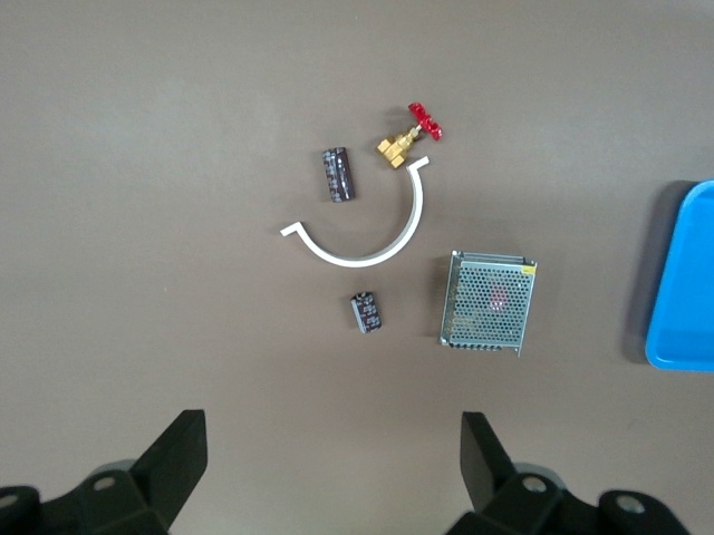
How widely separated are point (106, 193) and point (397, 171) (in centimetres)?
35.5

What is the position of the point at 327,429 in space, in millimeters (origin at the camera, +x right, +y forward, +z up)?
(-47, 617, -225)

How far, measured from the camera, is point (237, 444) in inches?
24.02

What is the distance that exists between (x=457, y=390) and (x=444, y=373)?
0.113ft

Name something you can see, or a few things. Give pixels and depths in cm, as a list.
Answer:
- longer capacitor (339, 175): 51.0 cm
- small dark capacitor (367, 311): 55.3 cm

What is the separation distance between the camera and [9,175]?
0.50 m

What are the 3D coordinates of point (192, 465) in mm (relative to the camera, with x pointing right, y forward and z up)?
(-55, 141, -63)

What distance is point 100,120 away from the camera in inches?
19.64

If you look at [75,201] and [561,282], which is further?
[561,282]

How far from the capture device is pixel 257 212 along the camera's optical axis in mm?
538

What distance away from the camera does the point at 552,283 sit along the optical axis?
0.59 metres

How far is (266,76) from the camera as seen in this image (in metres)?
0.50

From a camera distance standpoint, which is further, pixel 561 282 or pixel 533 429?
pixel 533 429

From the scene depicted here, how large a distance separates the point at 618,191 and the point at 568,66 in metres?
0.18

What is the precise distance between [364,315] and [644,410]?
469 mm

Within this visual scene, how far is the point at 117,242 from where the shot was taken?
20.94 inches

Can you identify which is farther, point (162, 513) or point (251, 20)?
point (251, 20)

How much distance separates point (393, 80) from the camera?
0.52 metres
